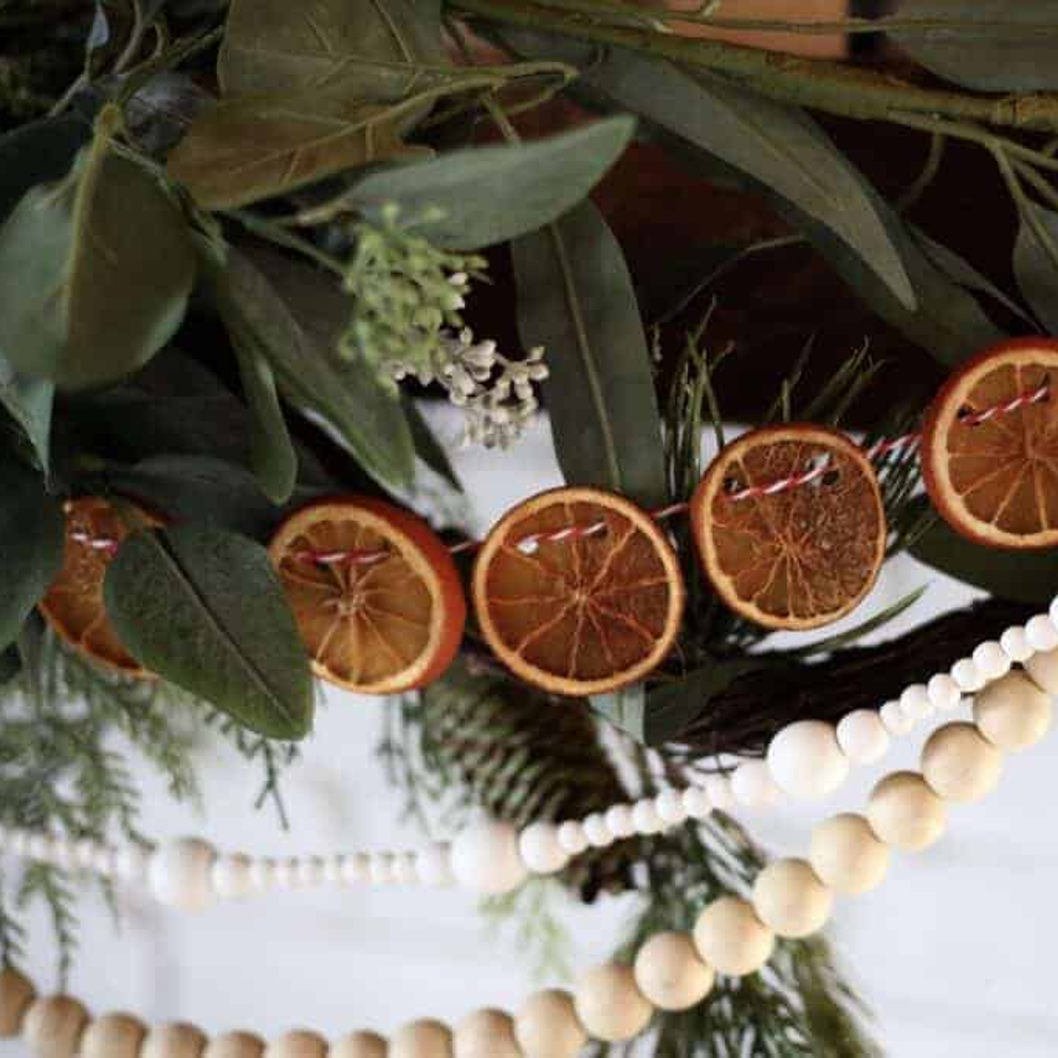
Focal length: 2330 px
the green leaf seen at x=592, y=353 range from camera:
71.6 cm
